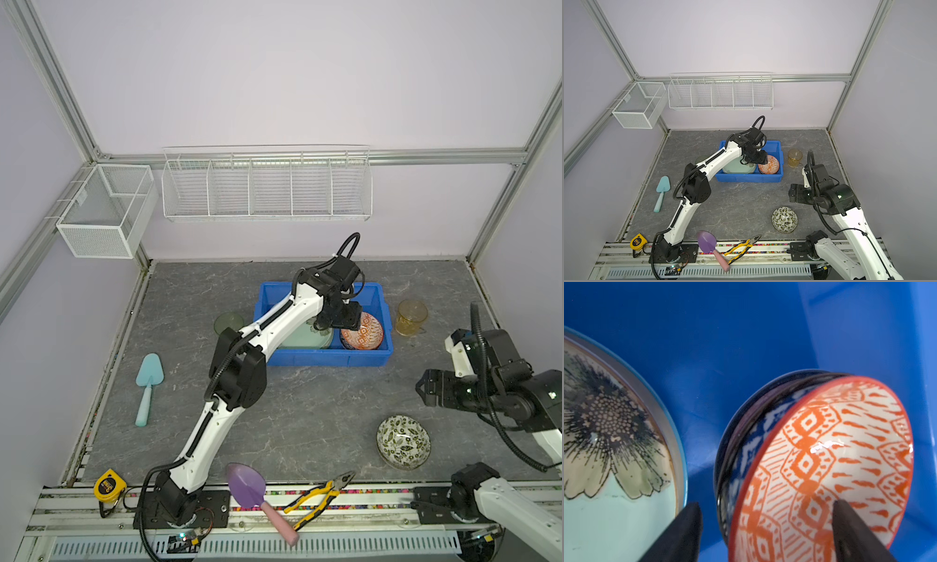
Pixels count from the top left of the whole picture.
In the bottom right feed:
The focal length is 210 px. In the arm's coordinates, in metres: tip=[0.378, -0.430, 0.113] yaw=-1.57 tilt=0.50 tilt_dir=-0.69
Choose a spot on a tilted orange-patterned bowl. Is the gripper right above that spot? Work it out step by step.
Tilted orange-patterned bowl: at (833, 443)
Where the gripper would land: (725, 449)
Error right in the picture ~ 0.064 m
Error up in the picture ~ 0.014 m
Picture right, in the arm's axes = (cos(yaw), sin(yaw)) = (cos(-1.57), sin(-1.57)) = (0.001, -1.000)
Picture up, in the arm's axes = (-sin(yaw), cos(yaw)) = (1.000, 0.001)
Move = error right * picture right + error up * picture up = 0.064 * (0.001, -1.000) + 0.014 * (1.000, 0.001) = (0.014, -0.064) m
Goal = tip + move = (0.378, -0.430) + (0.014, -0.064) = (0.392, -0.494) m
Length of the move = sqrt(0.014**2 + (-0.064)**2) = 0.066 m
Lined up (within 0.02 m)? 0.066 >= 0.02, so no
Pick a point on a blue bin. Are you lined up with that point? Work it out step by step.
Blue bin: at (718, 322)
Where the gripper would land: (725, 449)
Error right in the picture ~ -0.006 m
Error up in the picture ~ 0.095 m
Picture right, in the arm's axes = (cos(yaw), sin(yaw)) = (cos(-1.57), sin(-1.57)) = (0.001, -1.000)
Picture up, in the arm's axes = (-sin(yaw), cos(yaw)) = (1.000, 0.001)
Move = error right * picture right + error up * picture up = -0.006 * (0.001, -1.000) + 0.095 * (1.000, 0.001) = (0.095, 0.006) m
Goal = tip + move = (0.378, -0.430) + (0.095, 0.006) = (0.473, -0.424) m
Length of the move = sqrt(0.095**2 + 0.006**2) = 0.095 m
Lined up (within 0.02 m)? 0.095 >= 0.02, so no
